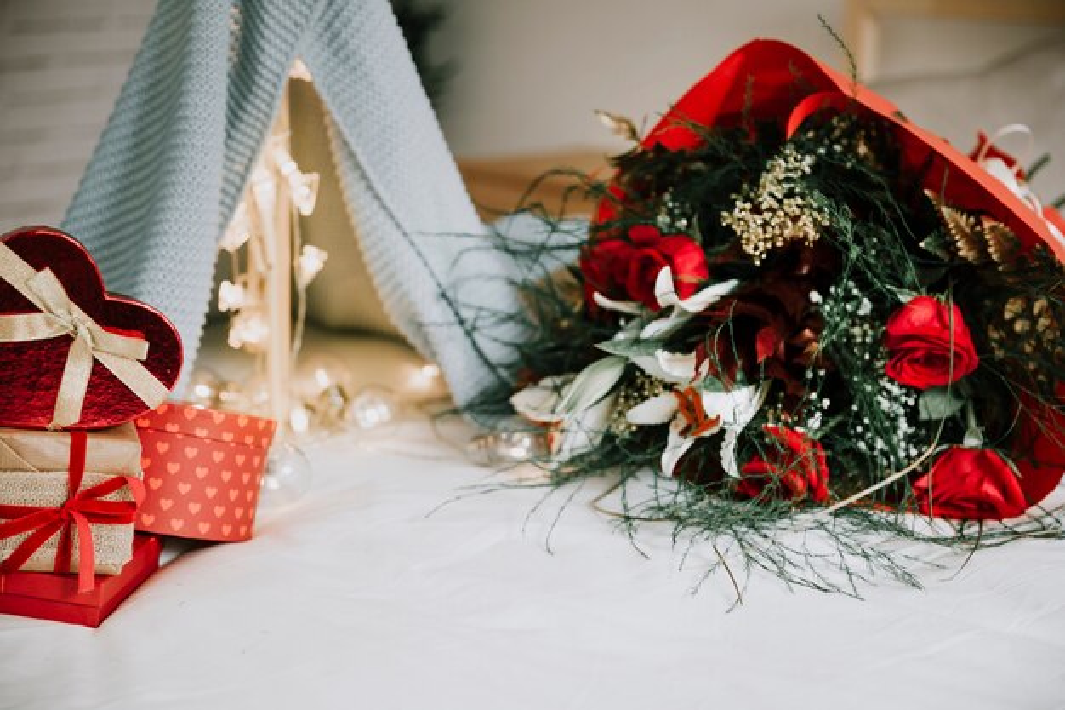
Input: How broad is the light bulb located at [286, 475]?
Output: 4.2 centimetres.
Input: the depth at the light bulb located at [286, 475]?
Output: 88.8 centimetres.
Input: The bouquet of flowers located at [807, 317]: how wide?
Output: 34.6 centimetres.
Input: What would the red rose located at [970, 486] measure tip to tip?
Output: 6.9 centimetres.
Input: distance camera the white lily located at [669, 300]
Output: 86.6 centimetres.
